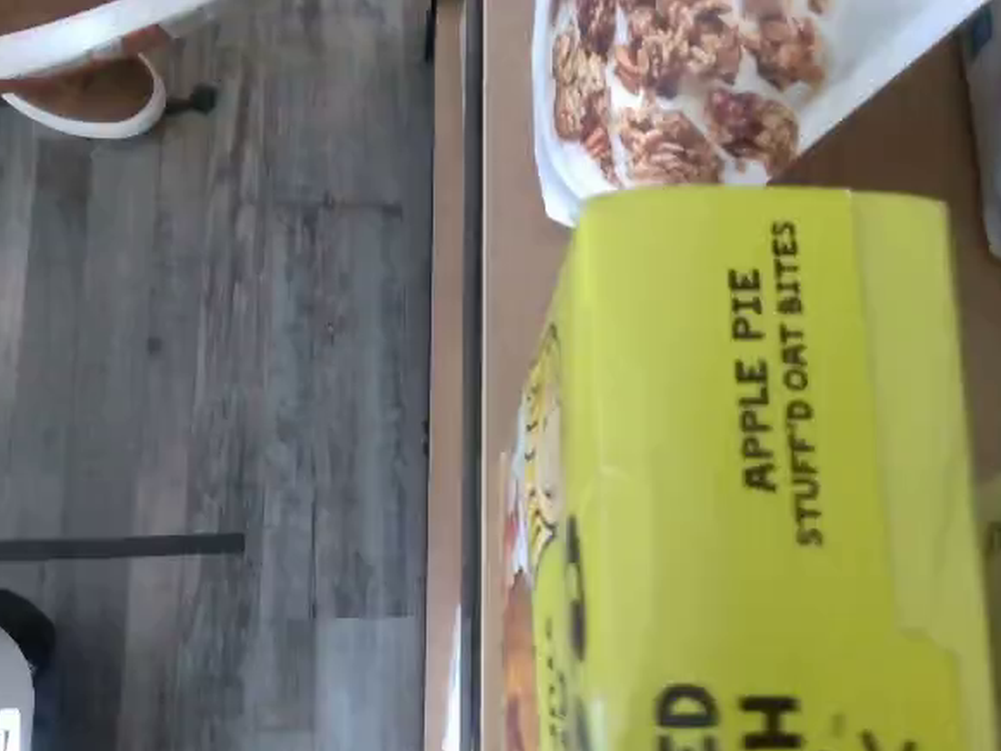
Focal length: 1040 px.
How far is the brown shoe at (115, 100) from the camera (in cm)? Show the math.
Physical size ≈ 13.7 cm
Endpoints: (33, 120), (165, 89)
Size in pixels = √((165 − 33)² + (120 − 89)²) = 136 px
Distance from the camera = focal length × physical size / size in pixels = 1040 × 13.7 / 136 = 104.8 cm
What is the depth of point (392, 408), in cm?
104.0
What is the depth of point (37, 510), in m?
0.99
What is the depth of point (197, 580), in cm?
98.1
